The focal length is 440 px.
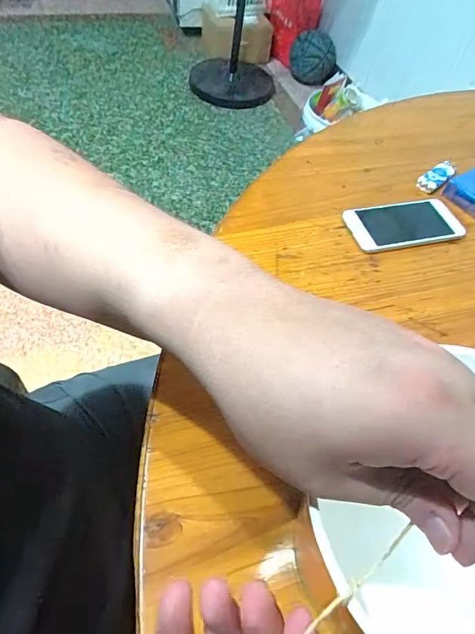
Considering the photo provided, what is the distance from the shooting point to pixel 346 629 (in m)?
0.273

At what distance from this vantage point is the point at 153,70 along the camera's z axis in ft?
7.117

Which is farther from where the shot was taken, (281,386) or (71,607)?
(71,607)

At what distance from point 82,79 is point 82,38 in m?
0.318

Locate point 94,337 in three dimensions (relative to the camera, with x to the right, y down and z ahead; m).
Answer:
(-0.414, 0.058, 1.265)

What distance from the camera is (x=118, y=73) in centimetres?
215.5

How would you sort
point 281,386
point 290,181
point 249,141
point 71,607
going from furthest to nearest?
point 249,141
point 290,181
point 71,607
point 281,386

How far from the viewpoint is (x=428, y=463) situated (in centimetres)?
14.7

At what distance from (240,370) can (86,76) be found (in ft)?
7.953

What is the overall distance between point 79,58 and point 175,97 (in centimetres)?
54.3

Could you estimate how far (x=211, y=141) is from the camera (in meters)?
1.883

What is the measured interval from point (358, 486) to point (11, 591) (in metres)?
0.170

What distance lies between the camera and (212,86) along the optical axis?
7.069 feet

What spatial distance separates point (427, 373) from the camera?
152 millimetres

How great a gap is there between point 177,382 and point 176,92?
2.126 m

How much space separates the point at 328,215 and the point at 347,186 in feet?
0.205

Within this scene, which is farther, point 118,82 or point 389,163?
point 118,82

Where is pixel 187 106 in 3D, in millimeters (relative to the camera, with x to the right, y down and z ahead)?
(-232, -972, 2020)

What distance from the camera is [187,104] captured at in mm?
2029

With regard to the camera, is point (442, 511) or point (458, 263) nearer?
point (442, 511)

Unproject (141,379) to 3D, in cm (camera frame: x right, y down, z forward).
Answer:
(-11.4, 7.4, 51.7)

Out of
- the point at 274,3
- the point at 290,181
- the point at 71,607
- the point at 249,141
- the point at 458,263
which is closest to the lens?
the point at 71,607

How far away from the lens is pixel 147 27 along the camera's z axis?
96.37 inches
